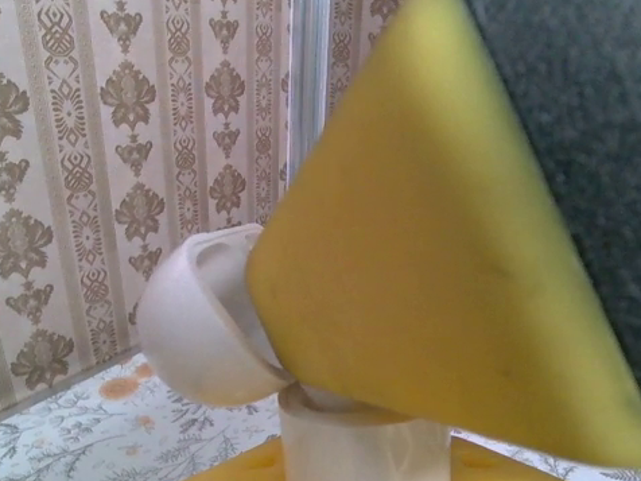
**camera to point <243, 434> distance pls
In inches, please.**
20.7

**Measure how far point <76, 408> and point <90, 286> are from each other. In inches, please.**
5.6

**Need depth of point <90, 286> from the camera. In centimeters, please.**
62.5

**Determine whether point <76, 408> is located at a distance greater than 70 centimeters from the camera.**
No.

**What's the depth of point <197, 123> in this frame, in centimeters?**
68.8

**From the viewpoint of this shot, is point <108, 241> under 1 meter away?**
Yes.

